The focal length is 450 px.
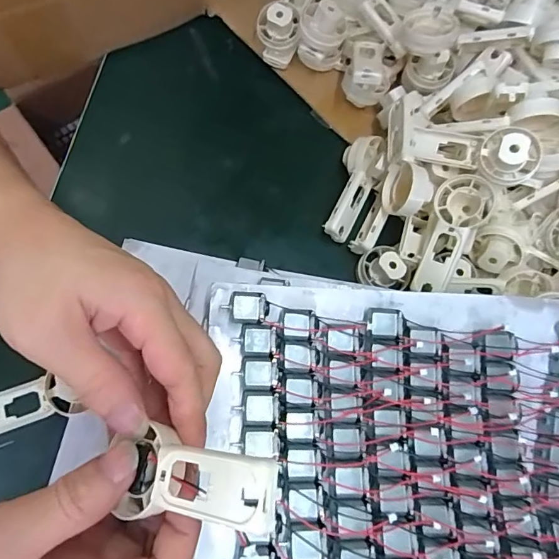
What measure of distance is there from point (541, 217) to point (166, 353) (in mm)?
339

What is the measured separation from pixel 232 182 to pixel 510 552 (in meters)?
0.30

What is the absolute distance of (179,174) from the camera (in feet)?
1.18

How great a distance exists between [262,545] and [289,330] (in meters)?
0.12

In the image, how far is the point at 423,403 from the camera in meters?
0.27

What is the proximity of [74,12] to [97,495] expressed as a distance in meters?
0.33

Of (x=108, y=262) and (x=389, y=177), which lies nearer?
(x=108, y=262)

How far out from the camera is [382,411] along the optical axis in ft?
0.90

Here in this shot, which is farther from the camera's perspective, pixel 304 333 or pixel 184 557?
pixel 304 333

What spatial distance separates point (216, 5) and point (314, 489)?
41.2 centimetres

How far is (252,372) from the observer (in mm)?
268

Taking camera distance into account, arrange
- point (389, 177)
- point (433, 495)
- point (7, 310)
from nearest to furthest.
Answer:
point (7, 310)
point (433, 495)
point (389, 177)

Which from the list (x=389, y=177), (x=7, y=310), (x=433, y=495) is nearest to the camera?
(x=7, y=310)

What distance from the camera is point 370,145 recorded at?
0.36m

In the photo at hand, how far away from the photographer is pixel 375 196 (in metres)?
0.37

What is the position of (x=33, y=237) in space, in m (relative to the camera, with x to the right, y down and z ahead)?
(-0.112, -0.019, 0.197)

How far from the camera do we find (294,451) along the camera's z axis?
0.26 m

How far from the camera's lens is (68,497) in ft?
0.59

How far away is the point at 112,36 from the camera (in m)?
0.35

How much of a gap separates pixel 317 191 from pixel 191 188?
104 mm

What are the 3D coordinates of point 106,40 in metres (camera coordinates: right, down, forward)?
(-0.144, -0.198, 0.352)

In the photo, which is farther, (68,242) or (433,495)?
(433,495)

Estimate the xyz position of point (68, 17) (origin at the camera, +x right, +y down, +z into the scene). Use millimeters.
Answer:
(-160, -198, 318)
